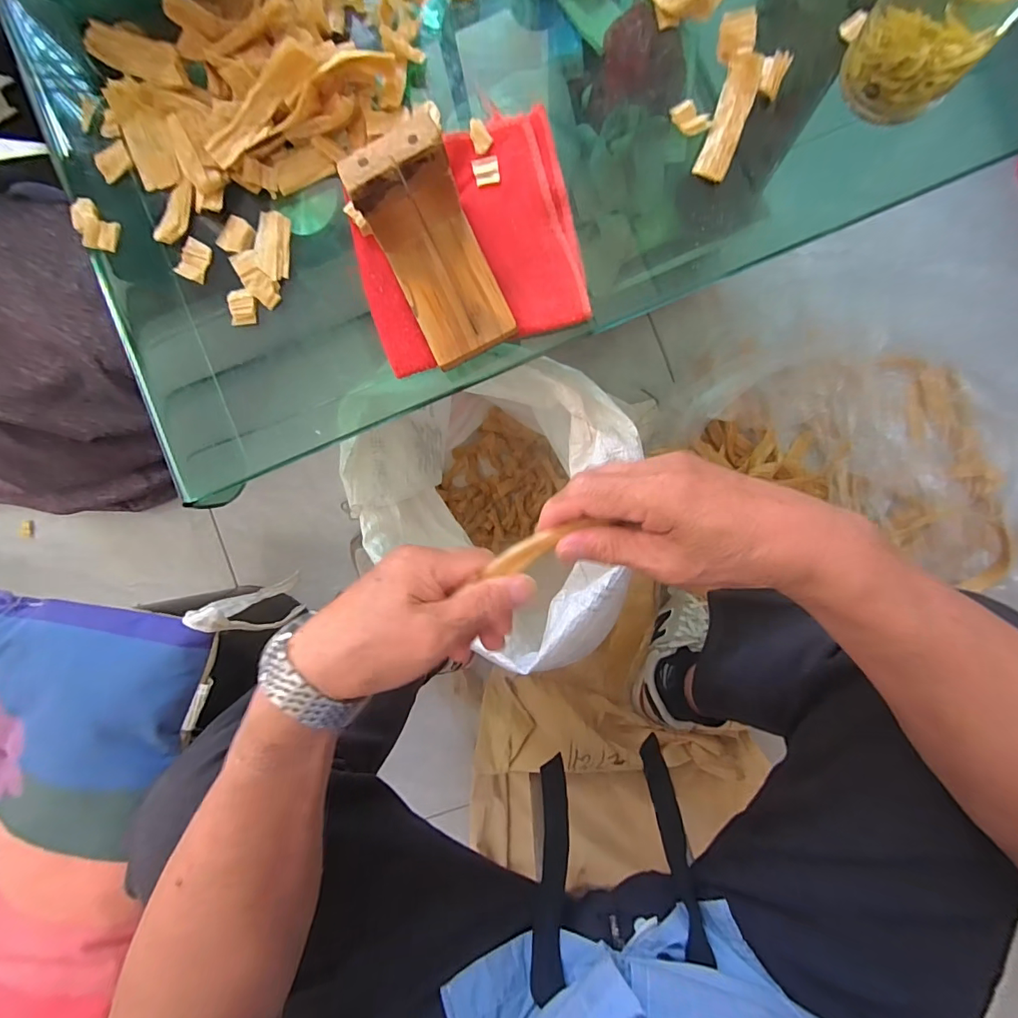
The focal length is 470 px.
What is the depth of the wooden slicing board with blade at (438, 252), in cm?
28.9
